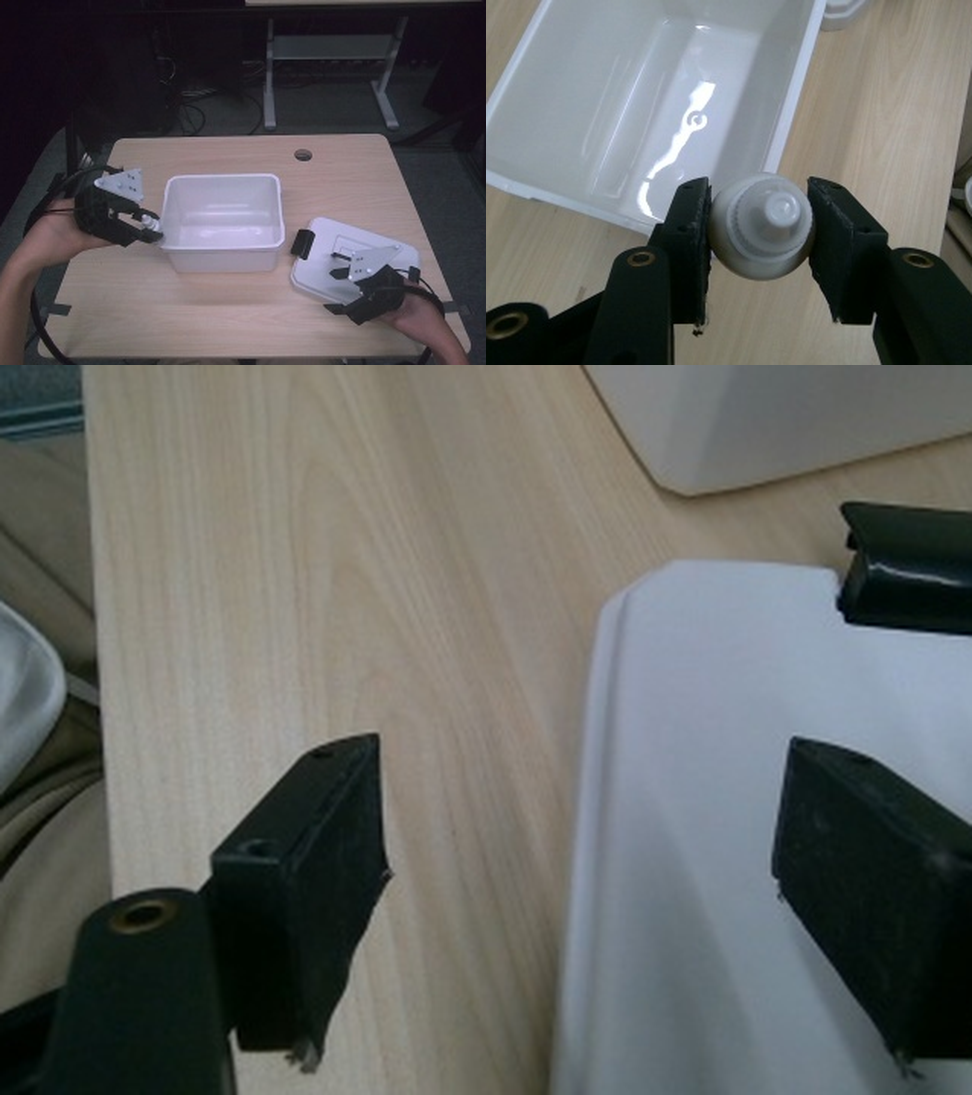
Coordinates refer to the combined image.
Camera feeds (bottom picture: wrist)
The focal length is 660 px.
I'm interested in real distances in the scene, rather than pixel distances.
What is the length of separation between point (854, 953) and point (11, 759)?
297mm

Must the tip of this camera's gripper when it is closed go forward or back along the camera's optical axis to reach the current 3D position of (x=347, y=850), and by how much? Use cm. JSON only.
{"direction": "back", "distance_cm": 2.7}

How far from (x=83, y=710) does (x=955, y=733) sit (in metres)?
0.316

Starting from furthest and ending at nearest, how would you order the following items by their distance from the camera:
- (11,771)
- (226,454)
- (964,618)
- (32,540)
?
(32,540) > (11,771) > (226,454) > (964,618)

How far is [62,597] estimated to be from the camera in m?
0.311

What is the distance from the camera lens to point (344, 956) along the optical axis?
0.083 metres

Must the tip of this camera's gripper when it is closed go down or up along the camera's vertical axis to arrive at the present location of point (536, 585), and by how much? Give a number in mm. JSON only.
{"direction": "up", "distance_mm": 49}

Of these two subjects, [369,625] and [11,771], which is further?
[11,771]

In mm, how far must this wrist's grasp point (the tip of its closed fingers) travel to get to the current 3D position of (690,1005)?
51

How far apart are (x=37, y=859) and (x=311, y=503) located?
0.168 meters

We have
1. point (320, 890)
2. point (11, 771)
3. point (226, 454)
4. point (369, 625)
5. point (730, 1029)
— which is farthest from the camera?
point (11, 771)

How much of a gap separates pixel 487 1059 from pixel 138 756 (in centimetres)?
11.8

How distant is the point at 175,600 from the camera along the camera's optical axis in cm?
19.8

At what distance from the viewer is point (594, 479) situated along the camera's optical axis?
21.1 cm

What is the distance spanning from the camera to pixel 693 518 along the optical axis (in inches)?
7.98

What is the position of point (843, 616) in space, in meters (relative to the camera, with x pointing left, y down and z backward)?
(-0.085, -0.027, -0.152)

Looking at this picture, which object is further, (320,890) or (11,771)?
(11,771)

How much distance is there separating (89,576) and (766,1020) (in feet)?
1.100

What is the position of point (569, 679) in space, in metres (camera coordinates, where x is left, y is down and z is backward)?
(-0.023, -0.014, -0.181)

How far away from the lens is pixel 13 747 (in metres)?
0.266

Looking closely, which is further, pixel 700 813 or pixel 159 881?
pixel 159 881

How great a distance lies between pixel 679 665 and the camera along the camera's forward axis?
0.150 metres

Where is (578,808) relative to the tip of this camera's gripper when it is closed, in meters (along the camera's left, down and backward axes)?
(-0.007, 0.011, -0.040)

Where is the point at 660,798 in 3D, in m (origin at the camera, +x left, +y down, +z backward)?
(-0.037, 0.014, -0.137)

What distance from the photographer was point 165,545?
208mm

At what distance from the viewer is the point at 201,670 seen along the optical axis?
18.8 centimetres

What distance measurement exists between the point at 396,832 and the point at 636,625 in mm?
77
